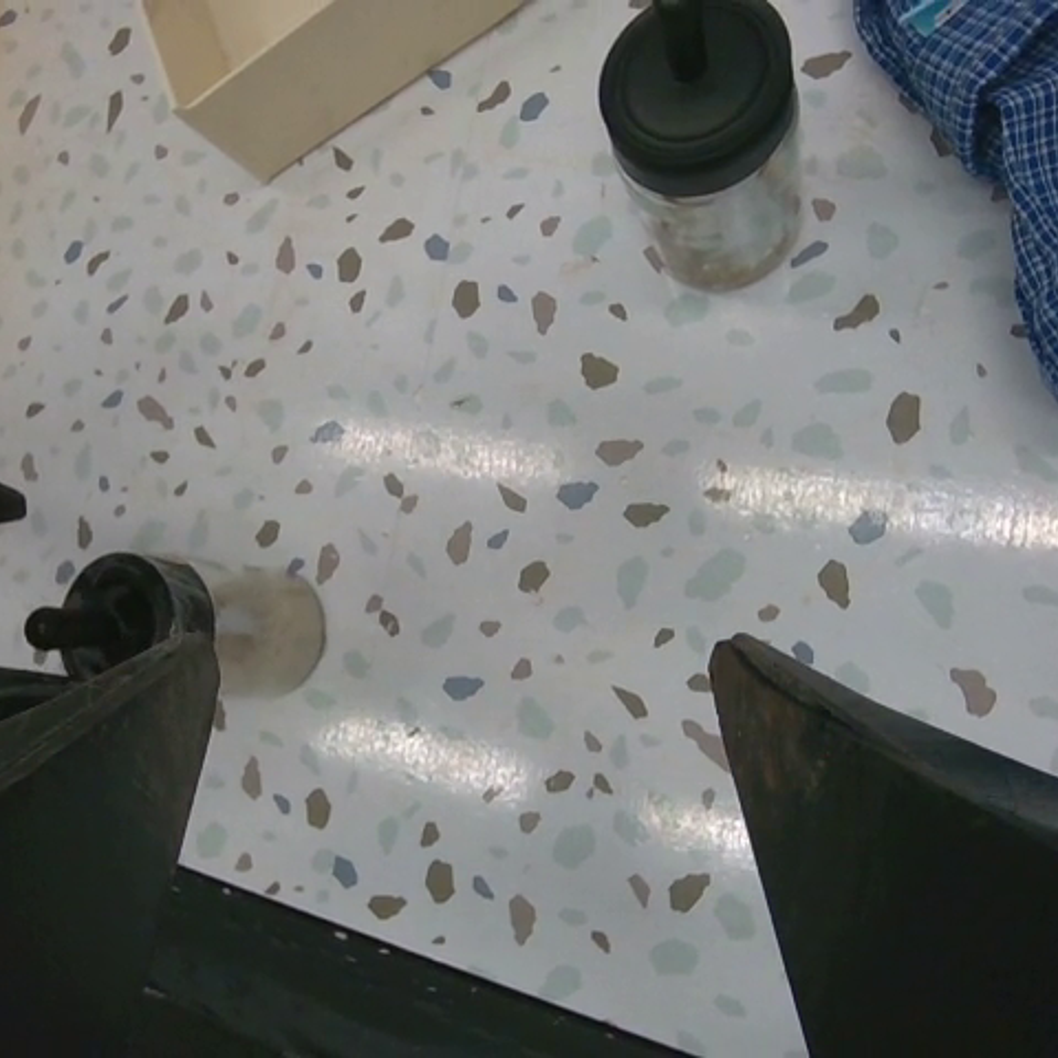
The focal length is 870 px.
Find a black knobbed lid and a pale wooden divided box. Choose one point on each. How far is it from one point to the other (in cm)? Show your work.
Black knobbed lid: at (697, 76), depth ≈ 27.5 cm
Pale wooden divided box: at (270, 78), depth ≈ 41.0 cm
Offset in the image plane ≈ 18.2 cm
Depth offset = 41.0 - 27.5 = 13.5 cm
Distance = √(offset in the image plane² + depth offset²) = √(18.2² + 13.5²) = 22.7 cm
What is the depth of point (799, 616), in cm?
35.1
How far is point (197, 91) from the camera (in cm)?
43.3
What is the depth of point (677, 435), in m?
0.38
